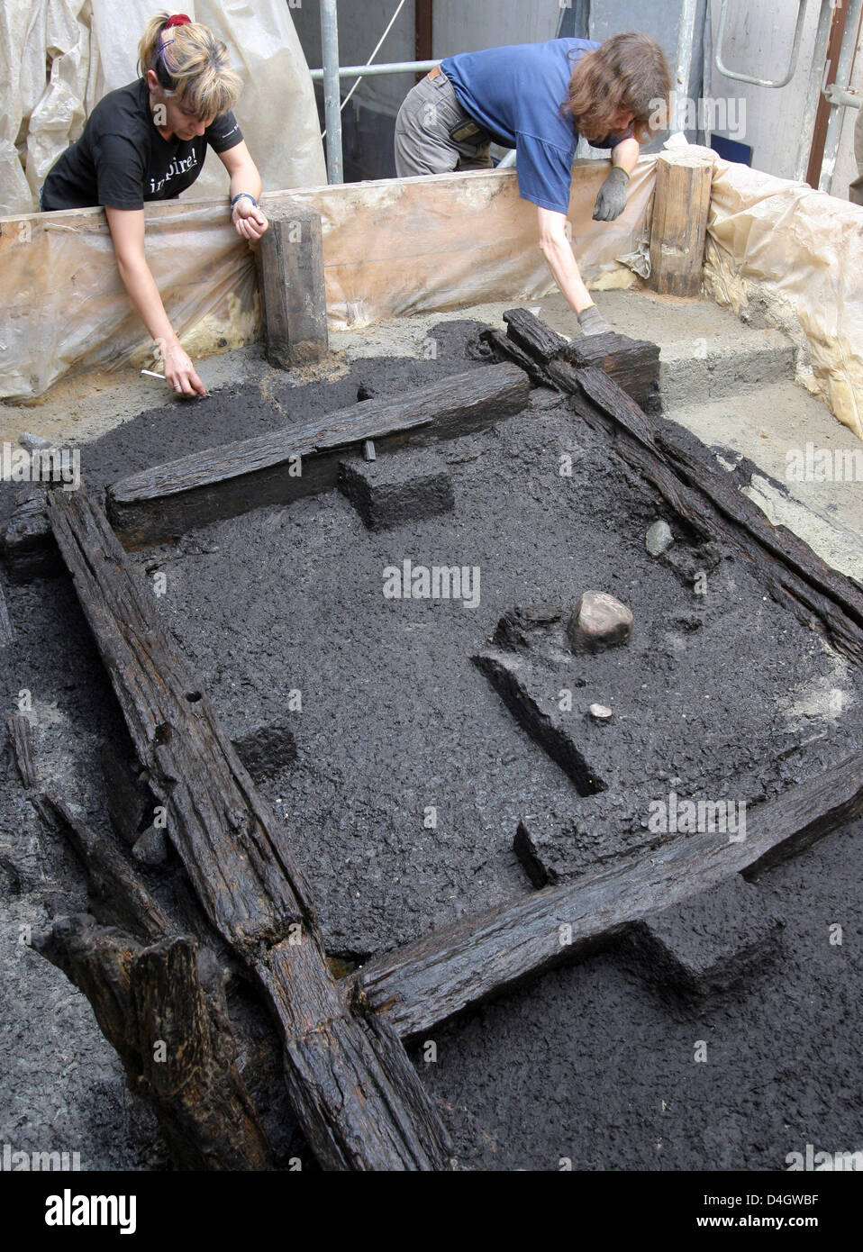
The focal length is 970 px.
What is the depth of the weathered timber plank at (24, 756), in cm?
301.4
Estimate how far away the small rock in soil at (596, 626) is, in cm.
340.0
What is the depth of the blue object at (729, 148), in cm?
791.6
